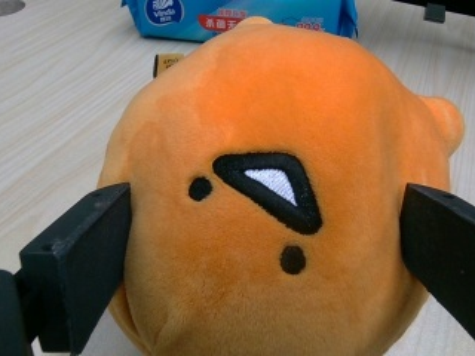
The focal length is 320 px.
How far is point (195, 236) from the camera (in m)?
0.078
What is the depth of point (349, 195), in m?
0.077
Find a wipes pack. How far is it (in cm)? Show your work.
Location: (192, 20)
Endpoints: (134, 20), (355, 20)
Apparent span = 355 - 134 = 221 px
Actual span: about 19.9 cm
Depth = focal length * actual span / apparent span = 320 * 19.9 / 221 = 28.8 cm
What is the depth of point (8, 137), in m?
0.219
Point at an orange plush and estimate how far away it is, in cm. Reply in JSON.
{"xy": [275, 138], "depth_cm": 7.7}
